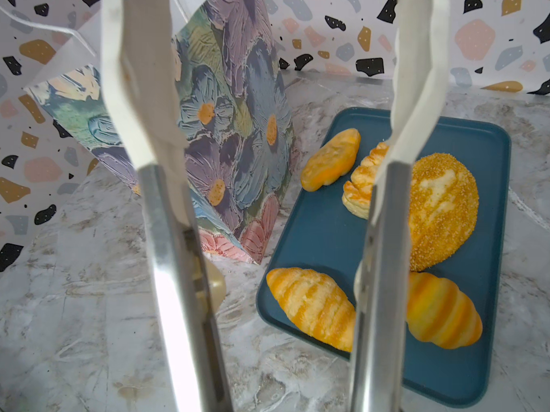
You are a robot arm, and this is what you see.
From the hand's current position, the dark-blue tray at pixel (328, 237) is to the right.
Lining my fingers up with the small roll at pixel (330, 159) takes a sideways move of 6.2 cm right.
Right now, the plaited pastry is 30.6 cm from the gripper tips.
The side-to-side move that centers the gripper on the seeded loaf is 17.5 cm right.
From the end effector fingertips to the striped roll at pixel (439, 311) it is 23.4 cm.
The distance from the camera to the ridged roll at pixel (312, 307) is 30.1 cm.
